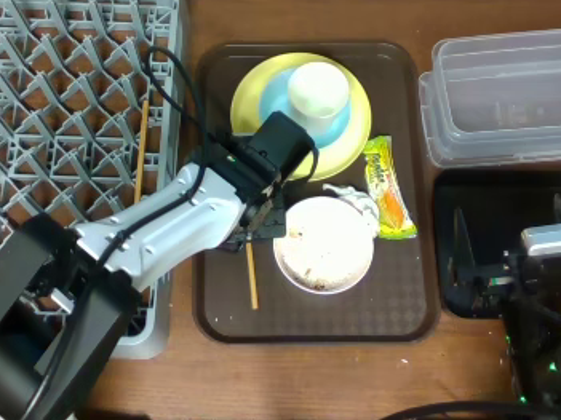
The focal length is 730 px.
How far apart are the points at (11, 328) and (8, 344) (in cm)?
1.1
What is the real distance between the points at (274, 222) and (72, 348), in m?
0.393
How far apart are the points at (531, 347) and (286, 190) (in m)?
0.292
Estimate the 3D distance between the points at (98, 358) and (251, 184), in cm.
22.6
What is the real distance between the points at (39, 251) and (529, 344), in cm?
46.2
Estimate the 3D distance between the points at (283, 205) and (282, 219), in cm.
1.6
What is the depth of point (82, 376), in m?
0.461
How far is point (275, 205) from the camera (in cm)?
81.4
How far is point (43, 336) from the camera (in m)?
0.481
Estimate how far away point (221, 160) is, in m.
0.645
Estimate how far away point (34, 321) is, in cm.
48.9
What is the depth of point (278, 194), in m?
0.815
